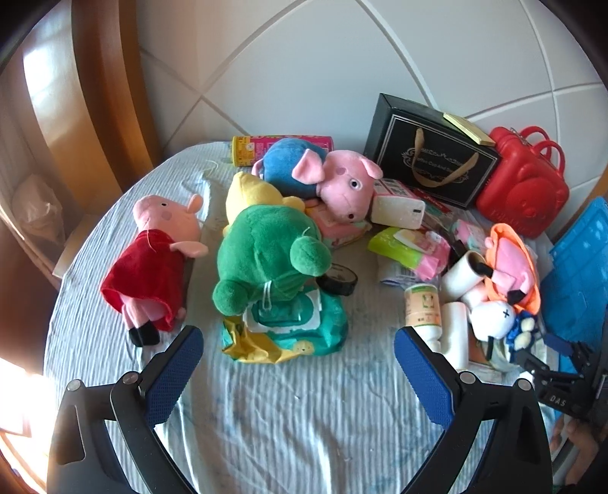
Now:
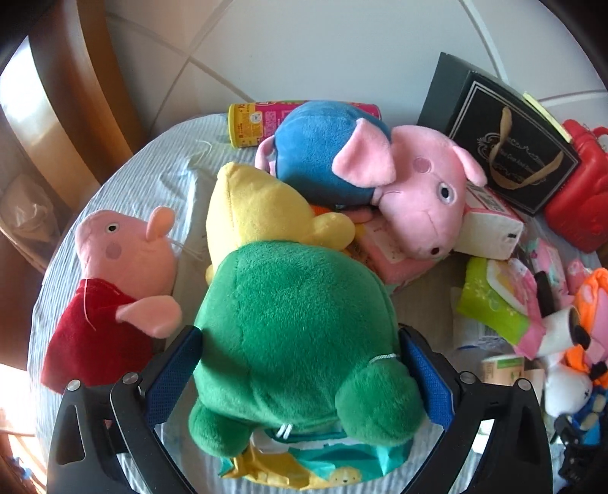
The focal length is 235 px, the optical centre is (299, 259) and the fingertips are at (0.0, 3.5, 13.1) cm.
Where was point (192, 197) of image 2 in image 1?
[207, 196]
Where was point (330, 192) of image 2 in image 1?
[293, 189]
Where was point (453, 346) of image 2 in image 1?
[377, 281]
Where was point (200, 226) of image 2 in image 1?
[214, 212]
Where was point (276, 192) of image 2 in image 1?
[265, 185]
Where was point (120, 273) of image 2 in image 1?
[170, 227]
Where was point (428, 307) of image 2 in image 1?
[360, 260]
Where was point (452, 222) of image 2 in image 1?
[360, 200]
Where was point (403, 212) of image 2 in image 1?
[331, 196]
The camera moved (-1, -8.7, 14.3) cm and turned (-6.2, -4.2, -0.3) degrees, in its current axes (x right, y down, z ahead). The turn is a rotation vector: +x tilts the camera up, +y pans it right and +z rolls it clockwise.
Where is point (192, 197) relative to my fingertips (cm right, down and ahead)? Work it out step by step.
Match in image 1: (207, 196)
Lens distortion: large, but it mostly cancels out here
Corrected for the turn = (207, 196) rotated by (6.2, 4.2, 0.3) degrees = (224, 169)
Parallax in x = 224 − 192 = 32 px
Pixels from centre = 224 − 299 = -75 px
Depth = (focal length × move right − pixels from centre × move ahead) / parallax = (235 × (-1) − (-75) × 14.3) / 32 = (-235 − (-1072.5)) / 32 = 837.5 / 32 = 26.2 cm
Right of the camera ≈ -13.4 cm
Down from the camera ≈ -7.7 cm
From the fingertips = (right, down, depth) − fingertips = (-13.4, -7.7, 26.2) − (0.0, 3.5, 13.1) = (-13.4, -11.2, 13.1) cm
Between the fingers? no
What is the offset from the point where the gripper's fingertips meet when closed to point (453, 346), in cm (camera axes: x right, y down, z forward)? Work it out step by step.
Match in image 1: (377, 281)
Lens distortion: too large to triangulate
Depth by eye ≈ 19.1 cm
Right of the camera ≈ 15.8 cm
Down from the camera ≈ 8.9 cm
From the fingertips = (right, down, depth) − fingertips = (15.8, 8.9, 19.1) − (0.0, 3.5, 13.1) = (15.8, 5.4, 6.0) cm
Between the fingers? no
